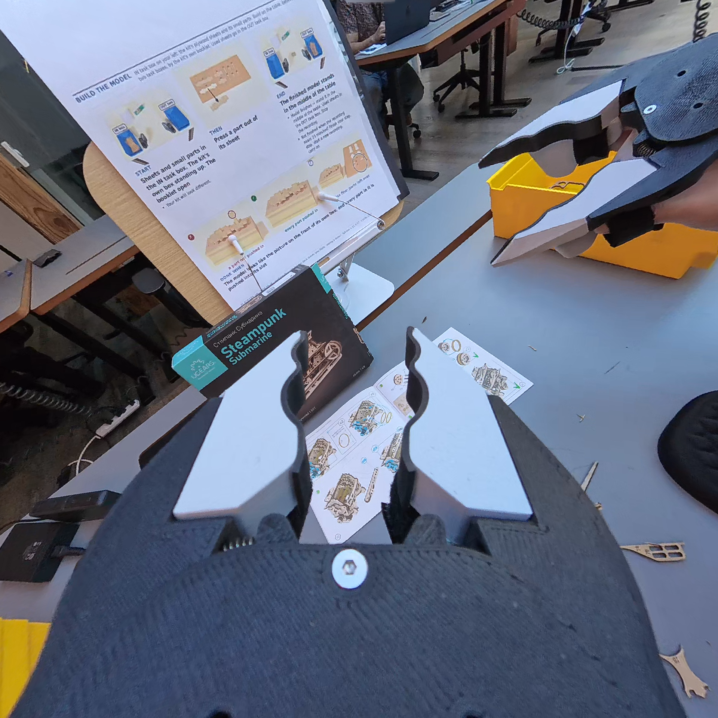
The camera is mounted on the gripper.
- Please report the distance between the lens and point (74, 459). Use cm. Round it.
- approximately 163 cm
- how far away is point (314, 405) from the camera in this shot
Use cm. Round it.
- approximately 43 cm
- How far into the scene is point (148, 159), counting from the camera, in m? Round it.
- approximately 0.31 m
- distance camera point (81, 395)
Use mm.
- approximately 1970 mm
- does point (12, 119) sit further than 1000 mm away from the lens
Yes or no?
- yes
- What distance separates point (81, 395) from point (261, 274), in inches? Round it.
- approximately 92 in
